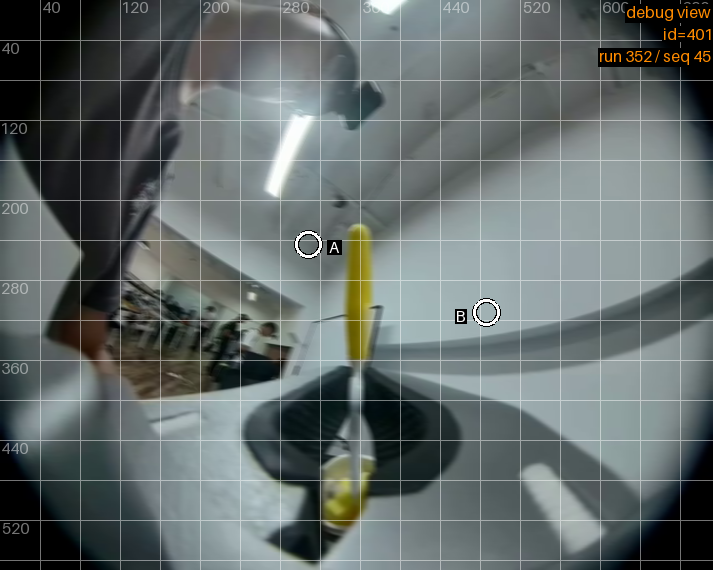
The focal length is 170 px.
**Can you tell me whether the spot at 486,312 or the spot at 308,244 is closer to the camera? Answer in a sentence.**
The spot at 486,312 is in front.

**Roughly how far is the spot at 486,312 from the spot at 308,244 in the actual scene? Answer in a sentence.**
It's about 342 cm.

